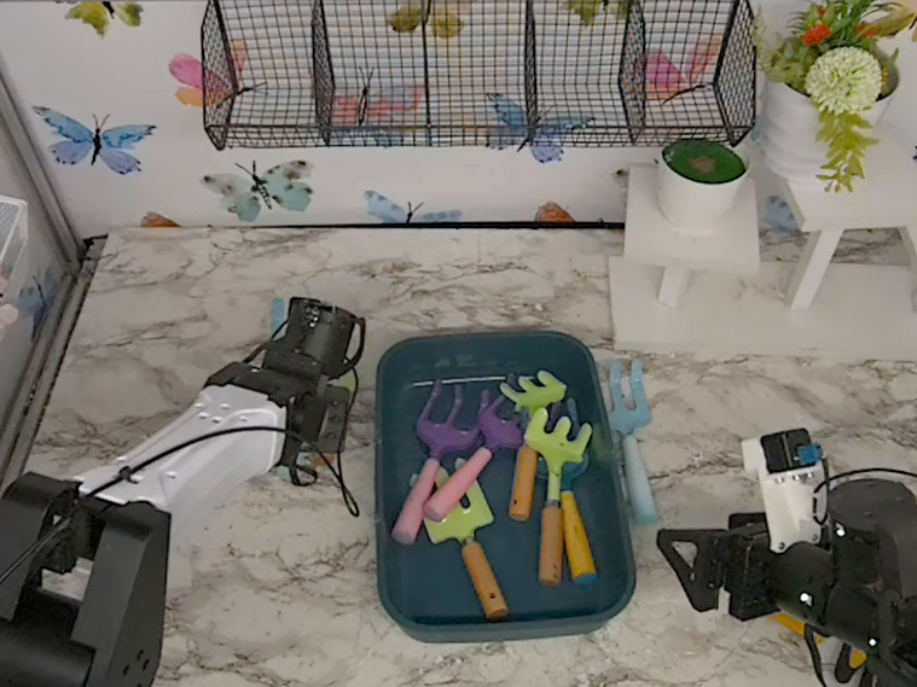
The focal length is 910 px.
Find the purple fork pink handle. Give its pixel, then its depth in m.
(439, 438), 1.034 m
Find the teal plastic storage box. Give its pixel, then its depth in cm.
(430, 591), 91.6 cm
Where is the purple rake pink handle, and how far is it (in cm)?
(498, 429), 103.9 cm
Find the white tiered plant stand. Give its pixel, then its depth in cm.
(866, 272), 121.5 cm
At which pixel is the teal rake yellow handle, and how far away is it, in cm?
(580, 559), 92.8 cm
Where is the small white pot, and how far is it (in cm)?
(704, 175), 97.3 cm
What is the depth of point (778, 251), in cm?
123.6
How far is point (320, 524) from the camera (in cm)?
97.6
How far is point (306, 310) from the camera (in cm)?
76.7
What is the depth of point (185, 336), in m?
1.142
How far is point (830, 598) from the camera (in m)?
0.662
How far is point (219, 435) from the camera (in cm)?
60.7
